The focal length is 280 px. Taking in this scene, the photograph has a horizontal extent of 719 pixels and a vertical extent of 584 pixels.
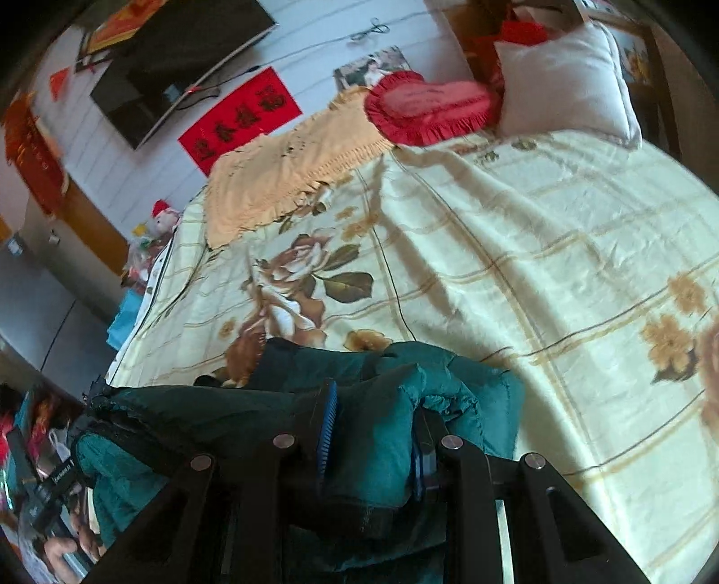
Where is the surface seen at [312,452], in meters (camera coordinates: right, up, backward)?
(-0.015, -0.040, -0.076)

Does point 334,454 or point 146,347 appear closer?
point 334,454

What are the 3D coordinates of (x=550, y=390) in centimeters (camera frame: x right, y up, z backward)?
(12.2, -4.6, -14.5)

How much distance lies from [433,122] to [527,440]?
2.262ft

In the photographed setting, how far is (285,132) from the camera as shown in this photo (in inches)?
31.57

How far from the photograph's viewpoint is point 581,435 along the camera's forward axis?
12.0 cm

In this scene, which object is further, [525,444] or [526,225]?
[526,225]

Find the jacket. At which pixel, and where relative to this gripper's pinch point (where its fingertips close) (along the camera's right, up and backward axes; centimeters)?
(387, 431), offset (0.7, 0.0, 4.5)

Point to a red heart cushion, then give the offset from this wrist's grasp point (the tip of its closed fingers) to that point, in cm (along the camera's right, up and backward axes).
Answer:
(427, 107), offset (16.3, 56.7, -40.4)

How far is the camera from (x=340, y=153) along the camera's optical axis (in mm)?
644

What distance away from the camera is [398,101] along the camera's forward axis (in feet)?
2.00

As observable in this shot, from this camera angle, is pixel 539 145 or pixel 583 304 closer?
pixel 583 304

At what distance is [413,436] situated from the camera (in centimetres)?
8.8

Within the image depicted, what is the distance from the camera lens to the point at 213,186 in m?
0.79

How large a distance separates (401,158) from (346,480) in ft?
2.19

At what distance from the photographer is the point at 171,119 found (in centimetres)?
69.4

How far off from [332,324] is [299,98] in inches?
37.61

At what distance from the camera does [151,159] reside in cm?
79.9

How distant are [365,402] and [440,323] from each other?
0.14 meters

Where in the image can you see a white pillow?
(562, 86)
